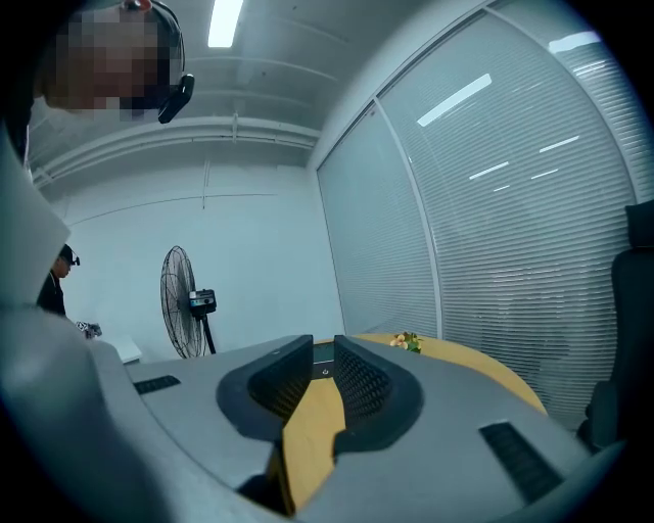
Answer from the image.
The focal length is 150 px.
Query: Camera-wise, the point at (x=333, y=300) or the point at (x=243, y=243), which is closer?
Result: The point at (x=243, y=243).
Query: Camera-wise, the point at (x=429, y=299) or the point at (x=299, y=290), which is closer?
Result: The point at (x=429, y=299).
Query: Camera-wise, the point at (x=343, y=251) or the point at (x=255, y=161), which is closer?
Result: The point at (x=343, y=251).
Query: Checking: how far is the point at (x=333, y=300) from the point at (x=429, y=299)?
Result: 1.2m.
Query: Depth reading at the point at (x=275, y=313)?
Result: 1.6m.
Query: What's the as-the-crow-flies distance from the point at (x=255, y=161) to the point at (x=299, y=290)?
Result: 1.9m.
